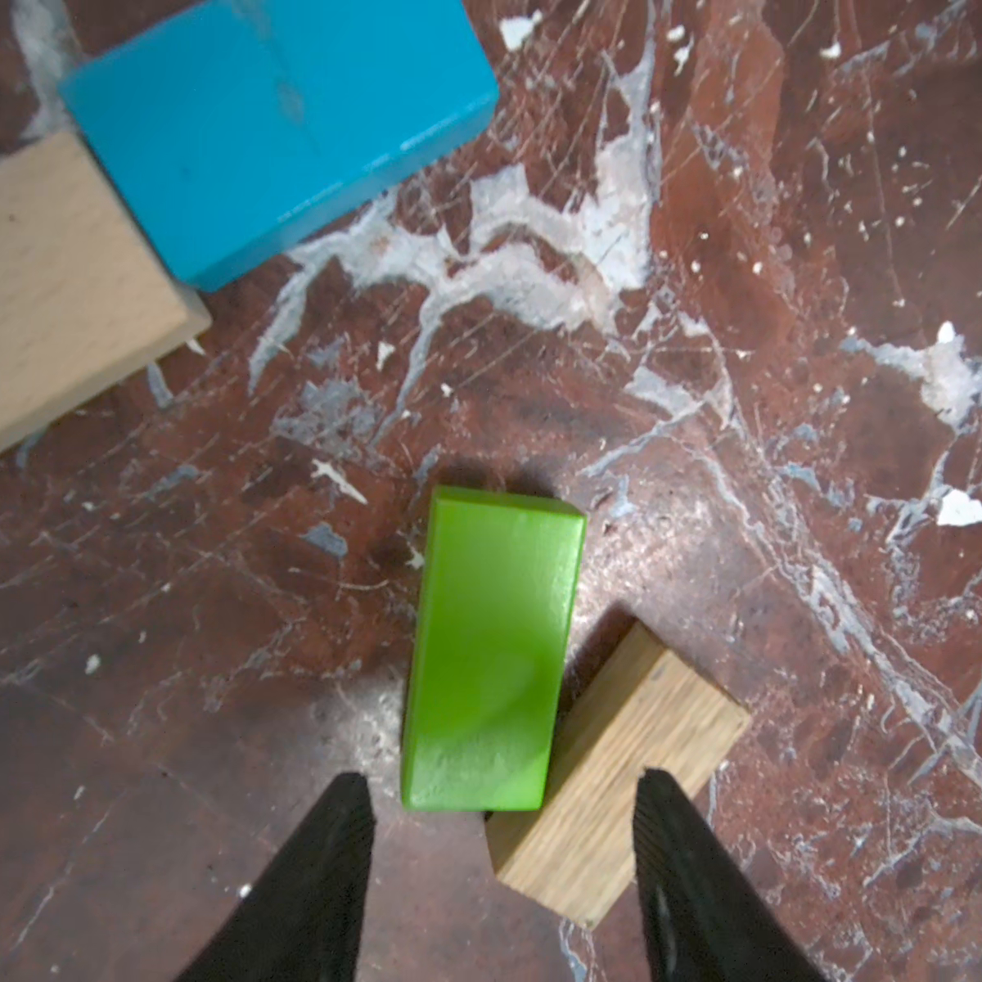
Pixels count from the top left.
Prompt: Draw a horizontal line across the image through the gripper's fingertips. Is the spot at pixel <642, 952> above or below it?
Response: Below

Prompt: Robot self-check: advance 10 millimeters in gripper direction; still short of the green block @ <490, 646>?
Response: Yes

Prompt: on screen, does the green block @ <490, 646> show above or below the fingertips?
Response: Above

